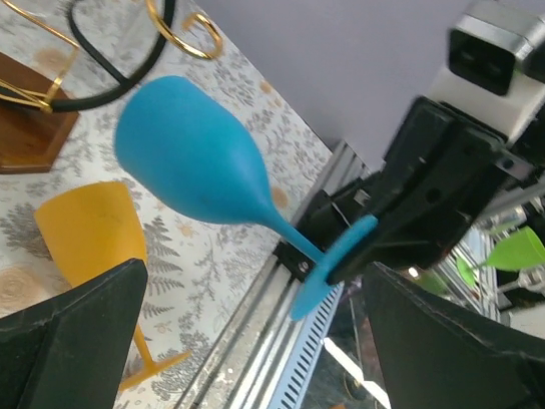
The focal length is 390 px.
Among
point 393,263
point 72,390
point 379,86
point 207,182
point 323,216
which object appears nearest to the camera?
point 72,390

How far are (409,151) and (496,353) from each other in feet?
0.634

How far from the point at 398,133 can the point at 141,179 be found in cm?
17.3

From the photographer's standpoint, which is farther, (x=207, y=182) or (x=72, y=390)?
(x=207, y=182)

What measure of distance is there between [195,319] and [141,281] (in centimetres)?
29.7

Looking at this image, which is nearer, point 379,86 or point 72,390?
point 72,390

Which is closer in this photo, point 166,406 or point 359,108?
point 166,406

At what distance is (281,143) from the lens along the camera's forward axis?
0.700 meters

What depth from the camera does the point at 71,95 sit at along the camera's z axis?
45.7 centimetres

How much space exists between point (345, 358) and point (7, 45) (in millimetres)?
574

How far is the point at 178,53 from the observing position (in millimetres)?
634

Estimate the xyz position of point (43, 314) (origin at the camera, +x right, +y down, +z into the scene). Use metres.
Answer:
(-0.053, 0.025, 0.086)

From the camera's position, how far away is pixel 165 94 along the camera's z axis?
251 millimetres

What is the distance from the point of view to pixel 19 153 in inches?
14.31

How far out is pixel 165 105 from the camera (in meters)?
0.246

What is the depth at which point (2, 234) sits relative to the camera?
33.5 centimetres

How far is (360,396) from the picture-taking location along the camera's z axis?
524mm

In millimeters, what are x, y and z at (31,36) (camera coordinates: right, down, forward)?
(-289, -202, 459)

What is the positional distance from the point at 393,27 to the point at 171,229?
21.69 inches

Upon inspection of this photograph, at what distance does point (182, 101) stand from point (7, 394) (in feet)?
0.689

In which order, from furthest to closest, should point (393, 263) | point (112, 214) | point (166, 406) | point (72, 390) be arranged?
1. point (166, 406)
2. point (112, 214)
3. point (393, 263)
4. point (72, 390)

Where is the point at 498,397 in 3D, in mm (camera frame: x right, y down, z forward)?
(37, 32, 64)

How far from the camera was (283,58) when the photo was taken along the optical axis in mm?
812
